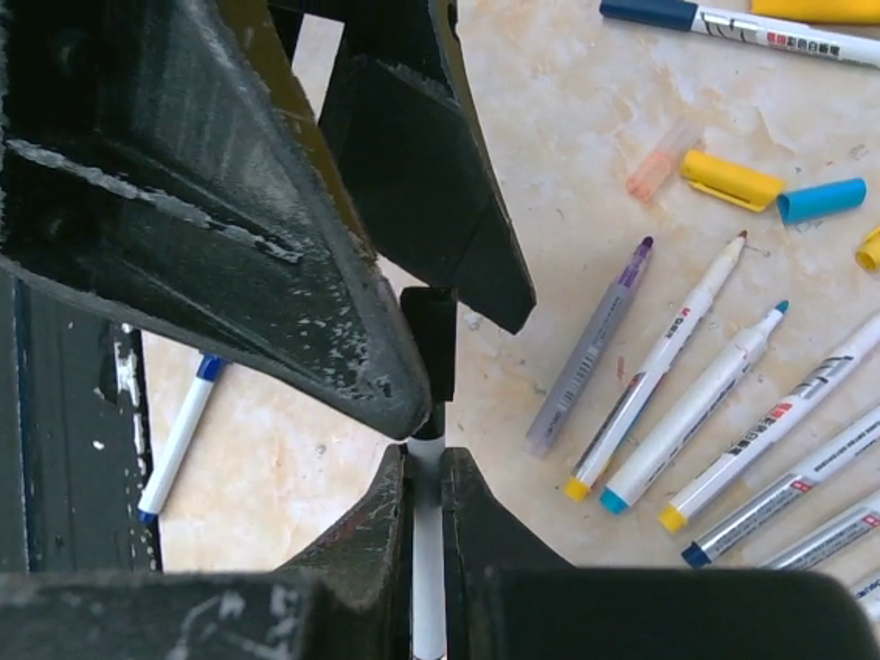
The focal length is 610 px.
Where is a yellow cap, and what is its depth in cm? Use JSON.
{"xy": [724, 179], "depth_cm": 25.3}
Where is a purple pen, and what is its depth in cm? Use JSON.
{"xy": [616, 302], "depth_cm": 25.2}
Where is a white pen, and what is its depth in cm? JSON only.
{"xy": [848, 356], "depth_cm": 23.6}
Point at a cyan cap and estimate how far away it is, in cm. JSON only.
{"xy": [803, 205], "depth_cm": 24.6}
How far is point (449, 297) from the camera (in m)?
0.129
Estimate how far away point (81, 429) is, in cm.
29.7
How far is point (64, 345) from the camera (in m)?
0.306
